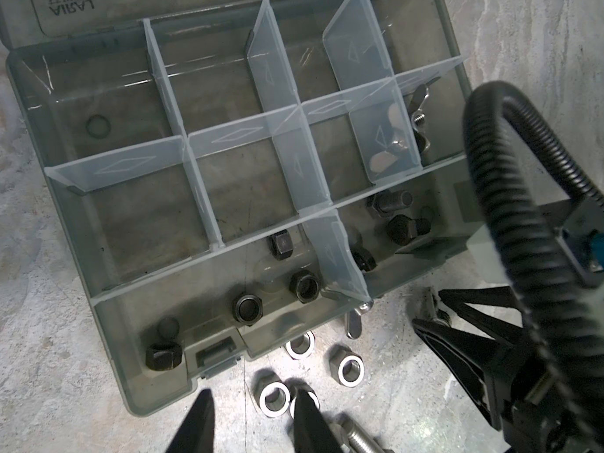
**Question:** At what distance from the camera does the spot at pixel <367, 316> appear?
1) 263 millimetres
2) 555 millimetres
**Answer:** 1)

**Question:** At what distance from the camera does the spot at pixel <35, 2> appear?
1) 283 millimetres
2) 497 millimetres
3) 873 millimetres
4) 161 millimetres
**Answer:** 4)

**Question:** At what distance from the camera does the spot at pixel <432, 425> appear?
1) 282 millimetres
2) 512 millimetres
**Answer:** 1)

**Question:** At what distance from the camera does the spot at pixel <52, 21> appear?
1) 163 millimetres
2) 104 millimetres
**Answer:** 1)

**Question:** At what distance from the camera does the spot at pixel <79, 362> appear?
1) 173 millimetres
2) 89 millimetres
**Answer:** 1)

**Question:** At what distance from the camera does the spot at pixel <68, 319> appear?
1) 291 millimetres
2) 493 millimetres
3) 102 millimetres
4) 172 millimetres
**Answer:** 4)

